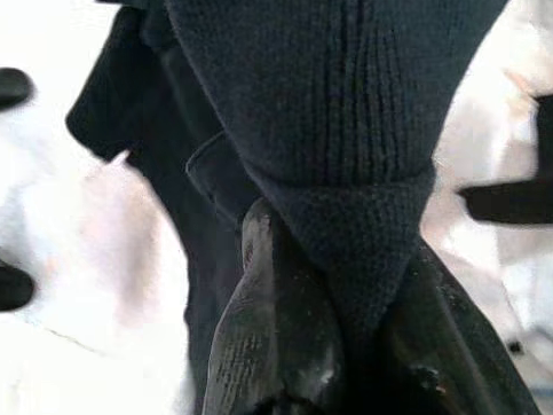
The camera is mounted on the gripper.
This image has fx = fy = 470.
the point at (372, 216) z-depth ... 2 inches.
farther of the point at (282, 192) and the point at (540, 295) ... The point at (540, 295).
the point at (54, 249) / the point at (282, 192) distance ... 28 inches.
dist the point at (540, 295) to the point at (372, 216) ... 44 inches.
